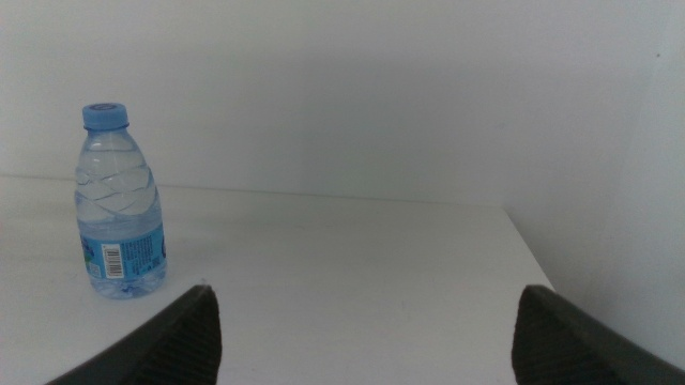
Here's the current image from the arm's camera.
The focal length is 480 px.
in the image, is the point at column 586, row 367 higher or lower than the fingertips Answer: In the image, the point at column 586, row 367 appears lower than the fingertips.
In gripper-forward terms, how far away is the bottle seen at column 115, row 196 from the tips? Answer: About 10.3 inches along the axis.
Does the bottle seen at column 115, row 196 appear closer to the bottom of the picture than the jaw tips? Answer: No.
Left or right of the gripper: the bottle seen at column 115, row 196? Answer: Left!
